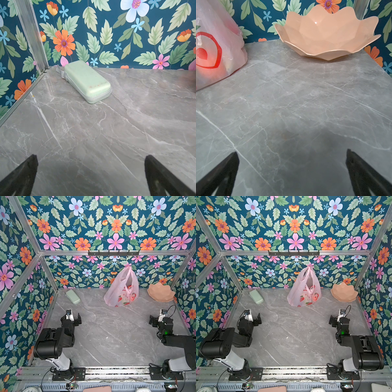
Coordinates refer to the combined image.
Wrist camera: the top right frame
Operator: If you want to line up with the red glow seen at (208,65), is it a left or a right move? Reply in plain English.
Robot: The red glow seen at (208,65) lies to the gripper's left.
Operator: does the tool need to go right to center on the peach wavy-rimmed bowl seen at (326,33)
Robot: Yes.
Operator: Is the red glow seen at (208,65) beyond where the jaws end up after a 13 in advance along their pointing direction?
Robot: No.
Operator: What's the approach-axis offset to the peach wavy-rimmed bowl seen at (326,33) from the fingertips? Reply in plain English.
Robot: Ignoring sideways offset, the peach wavy-rimmed bowl seen at (326,33) is ahead of the fingertips along the approach axis by 0.33 m.
